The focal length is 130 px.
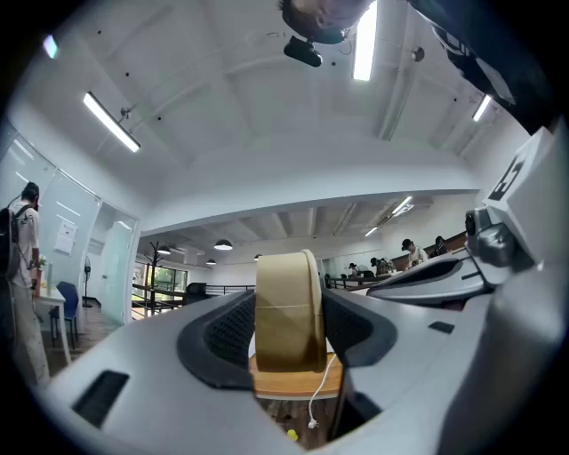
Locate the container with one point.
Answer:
(289, 306)

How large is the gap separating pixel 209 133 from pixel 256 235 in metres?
4.605

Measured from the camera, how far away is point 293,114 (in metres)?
1.960

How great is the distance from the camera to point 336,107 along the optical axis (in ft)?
5.787

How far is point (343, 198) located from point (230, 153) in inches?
89.76

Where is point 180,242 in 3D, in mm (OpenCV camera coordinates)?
(-4762, 741, 5228)

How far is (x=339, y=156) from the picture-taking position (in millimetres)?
1986

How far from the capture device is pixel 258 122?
2077mm

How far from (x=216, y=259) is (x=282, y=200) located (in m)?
6.333

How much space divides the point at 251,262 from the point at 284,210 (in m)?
5.132

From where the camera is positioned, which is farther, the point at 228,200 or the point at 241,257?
the point at 241,257

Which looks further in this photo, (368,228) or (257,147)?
(368,228)

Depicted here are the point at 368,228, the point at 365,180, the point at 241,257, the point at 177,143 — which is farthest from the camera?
the point at 241,257

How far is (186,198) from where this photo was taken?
2.206 meters

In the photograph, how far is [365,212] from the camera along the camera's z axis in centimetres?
473.0

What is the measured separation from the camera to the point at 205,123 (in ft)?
6.342

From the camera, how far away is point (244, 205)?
1886 mm

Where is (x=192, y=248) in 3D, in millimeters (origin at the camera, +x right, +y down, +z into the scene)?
(-4054, 984, 5172)
